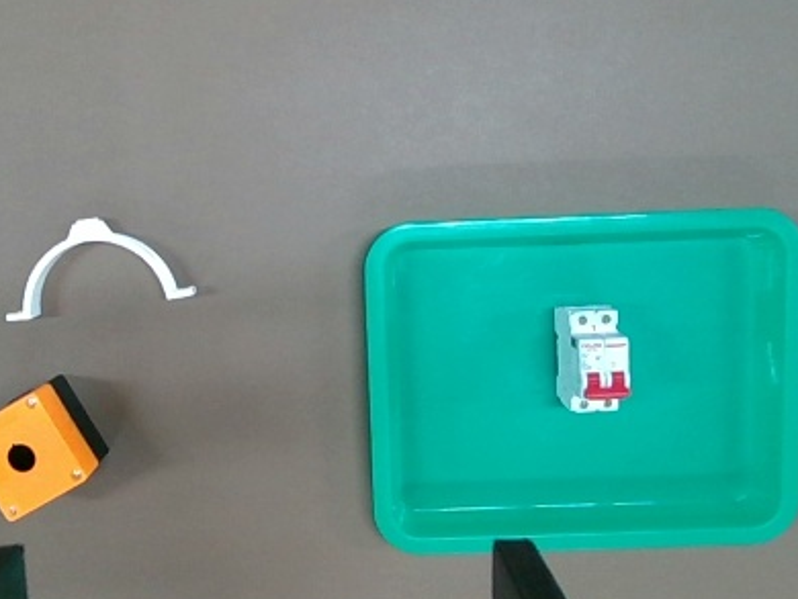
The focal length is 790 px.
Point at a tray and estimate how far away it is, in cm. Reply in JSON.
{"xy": [481, 458], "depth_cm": 64.0}
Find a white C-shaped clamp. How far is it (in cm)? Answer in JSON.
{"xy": [91, 229], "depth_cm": 61.8}
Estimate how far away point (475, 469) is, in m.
0.64
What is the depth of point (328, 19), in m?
0.61
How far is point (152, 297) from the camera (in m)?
0.64
